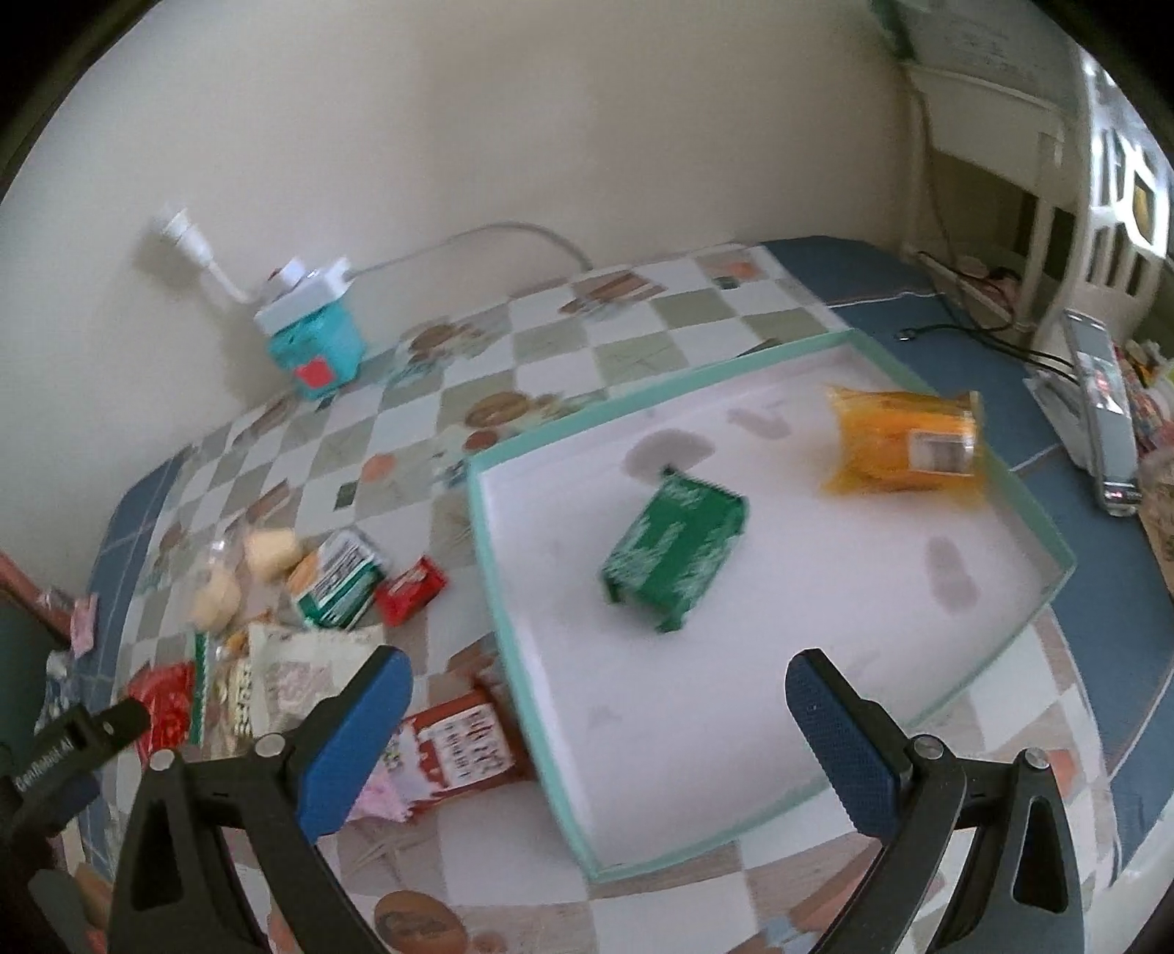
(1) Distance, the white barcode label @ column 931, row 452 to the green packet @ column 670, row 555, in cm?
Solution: It comes to 15.7 centimetres.
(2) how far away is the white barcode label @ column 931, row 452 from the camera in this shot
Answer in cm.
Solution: It's 19.3 centimetres away.
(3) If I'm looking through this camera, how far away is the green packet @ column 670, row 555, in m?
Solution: Its depth is about 0.203 metres.
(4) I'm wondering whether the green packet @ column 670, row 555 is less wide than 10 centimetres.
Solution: yes
